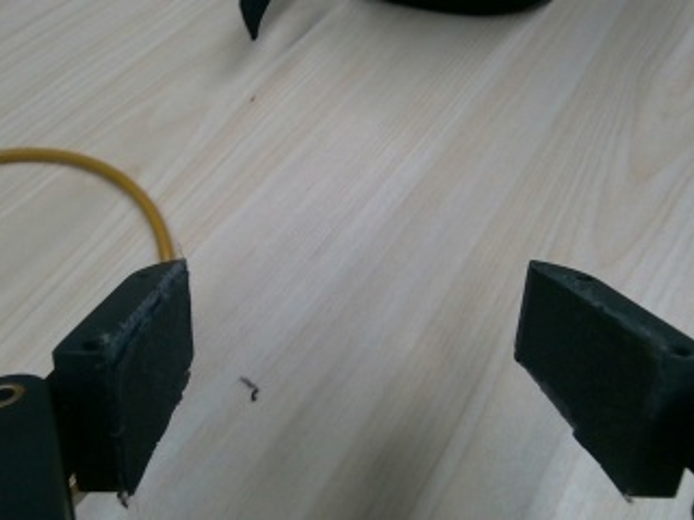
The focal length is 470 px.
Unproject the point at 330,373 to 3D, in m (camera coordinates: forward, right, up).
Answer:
(0.145, -0.005, -0.035)

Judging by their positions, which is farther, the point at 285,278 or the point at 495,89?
the point at 495,89

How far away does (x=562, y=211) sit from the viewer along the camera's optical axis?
0.573 ft

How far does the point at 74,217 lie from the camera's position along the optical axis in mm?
176

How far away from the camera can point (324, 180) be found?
18.4cm

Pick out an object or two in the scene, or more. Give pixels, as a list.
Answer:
- ring (50, 154)

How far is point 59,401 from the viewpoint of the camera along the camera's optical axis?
0.210 feet

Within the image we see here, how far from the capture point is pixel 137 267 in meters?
0.16

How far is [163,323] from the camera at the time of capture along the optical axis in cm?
8.1

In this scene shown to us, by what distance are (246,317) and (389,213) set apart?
0.211ft

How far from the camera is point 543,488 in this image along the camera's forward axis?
129 millimetres

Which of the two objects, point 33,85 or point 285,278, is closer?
point 285,278

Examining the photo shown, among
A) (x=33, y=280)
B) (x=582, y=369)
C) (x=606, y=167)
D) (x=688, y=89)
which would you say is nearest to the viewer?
(x=582, y=369)

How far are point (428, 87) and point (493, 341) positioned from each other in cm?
11.8

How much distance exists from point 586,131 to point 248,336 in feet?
0.51

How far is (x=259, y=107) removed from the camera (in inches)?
8.09

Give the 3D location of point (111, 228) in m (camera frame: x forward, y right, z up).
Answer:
(0.173, -0.089, 0.012)
